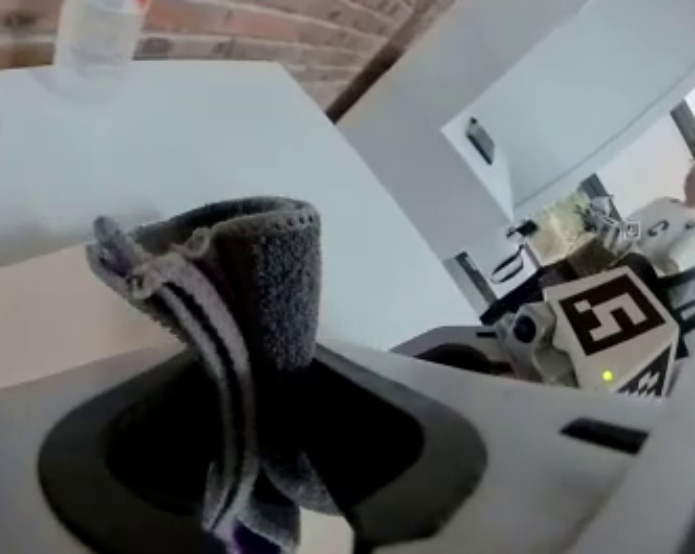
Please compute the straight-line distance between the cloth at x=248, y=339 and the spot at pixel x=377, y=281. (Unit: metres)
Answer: Around 0.313m, point to point.
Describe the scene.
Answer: A gripper with dark fingers holds a folded piece of fuzzy fabric over a pale surface. Behind it are a brick wall and a whitish bottle or container. On the right is some equipment with a black and white square marker and a small lit light.
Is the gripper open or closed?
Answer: Closed on the fabric
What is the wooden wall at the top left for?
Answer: The wall there is brick, not wood.
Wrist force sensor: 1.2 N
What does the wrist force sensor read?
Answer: The wrist force sensor reads 1.2 N.
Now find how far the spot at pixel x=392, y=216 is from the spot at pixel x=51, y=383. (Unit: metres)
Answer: About 0.450m.
